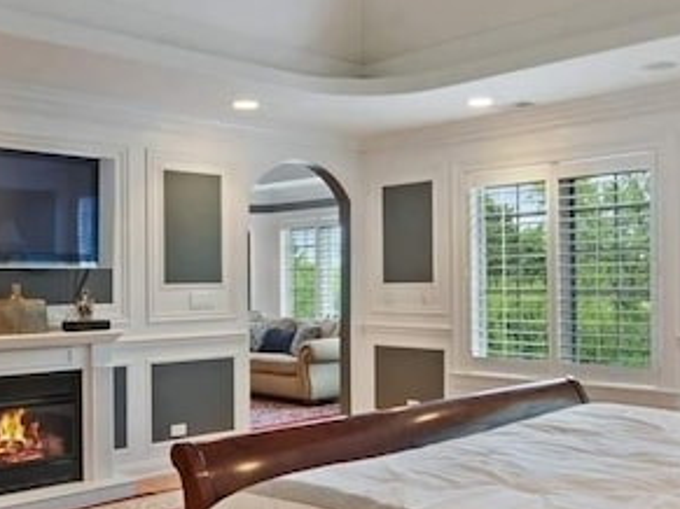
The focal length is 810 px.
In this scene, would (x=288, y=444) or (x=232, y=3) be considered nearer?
(x=288, y=444)

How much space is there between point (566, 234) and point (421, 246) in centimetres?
125

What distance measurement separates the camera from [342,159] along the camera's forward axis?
6.68 meters

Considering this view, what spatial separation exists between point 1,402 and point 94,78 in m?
1.93

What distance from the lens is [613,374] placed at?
5.19 metres

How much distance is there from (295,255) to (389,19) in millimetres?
6200

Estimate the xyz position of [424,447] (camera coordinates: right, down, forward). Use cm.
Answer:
(29, 67, 276)

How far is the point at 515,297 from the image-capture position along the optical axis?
572 cm

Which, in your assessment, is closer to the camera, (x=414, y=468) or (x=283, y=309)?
(x=414, y=468)

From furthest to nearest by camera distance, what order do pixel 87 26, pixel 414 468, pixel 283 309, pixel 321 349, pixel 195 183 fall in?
pixel 283 309 > pixel 321 349 > pixel 195 183 > pixel 87 26 > pixel 414 468

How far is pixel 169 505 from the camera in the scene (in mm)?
4688

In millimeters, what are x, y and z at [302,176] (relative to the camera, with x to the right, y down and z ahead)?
(-478, -990, 10403)

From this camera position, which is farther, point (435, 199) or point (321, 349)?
point (321, 349)

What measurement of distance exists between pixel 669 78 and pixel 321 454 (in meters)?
3.45

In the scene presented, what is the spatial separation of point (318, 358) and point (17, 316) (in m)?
4.17

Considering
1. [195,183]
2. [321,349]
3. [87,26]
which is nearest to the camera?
[87,26]

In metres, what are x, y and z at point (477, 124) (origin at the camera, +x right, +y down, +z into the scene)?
(1.01, -0.94, 5.95)

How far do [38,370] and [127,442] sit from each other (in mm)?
943

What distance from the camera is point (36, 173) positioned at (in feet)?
16.3

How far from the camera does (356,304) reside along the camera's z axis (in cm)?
673

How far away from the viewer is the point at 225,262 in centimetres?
596

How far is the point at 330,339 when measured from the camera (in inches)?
343

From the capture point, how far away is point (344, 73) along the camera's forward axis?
5397 mm
